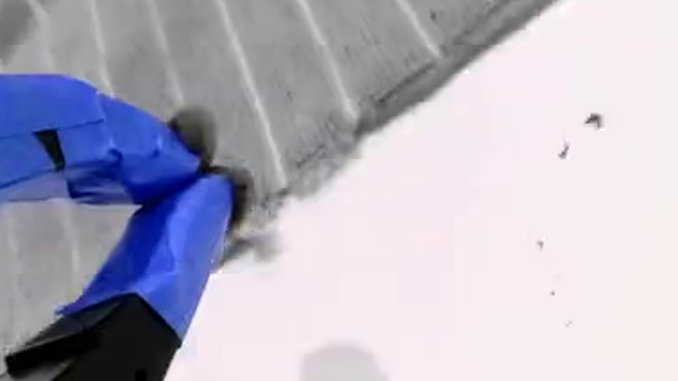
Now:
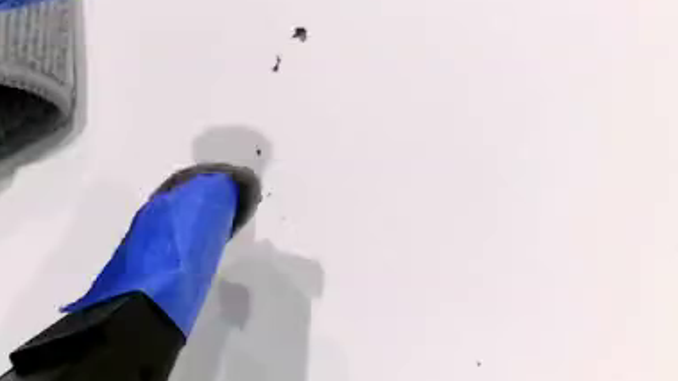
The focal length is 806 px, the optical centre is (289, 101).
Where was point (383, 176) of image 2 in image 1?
out of view
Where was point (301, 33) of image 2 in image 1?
[595, 119]
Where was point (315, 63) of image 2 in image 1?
[611, 152]
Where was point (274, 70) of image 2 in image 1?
[561, 155]
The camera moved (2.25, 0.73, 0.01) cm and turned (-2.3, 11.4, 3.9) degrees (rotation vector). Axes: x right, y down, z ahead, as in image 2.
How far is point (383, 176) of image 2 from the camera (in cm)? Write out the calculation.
In image 1: out of view, so can't triangulate
Depth by eye ≈ 13.8 cm
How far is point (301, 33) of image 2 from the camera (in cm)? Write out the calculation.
In image 1: (595, 119)
Lens distortion: small
Corrected for the turn = (595, 119) rotated by (2.3, -11.4, -3.9) degrees = (422, 72)
Parallax in x = 422 - 301 = 121 px
Pixels from centre = 422 - 289 = 133 px
Depth = (focal length × move right - pixels from centre × move ahead) / parallax = (806 × 2.25 - 133 × 0.01) / 121 = (1813.5 - 1.33) / 121 = 1812.17 / 121 = 15.0 cm
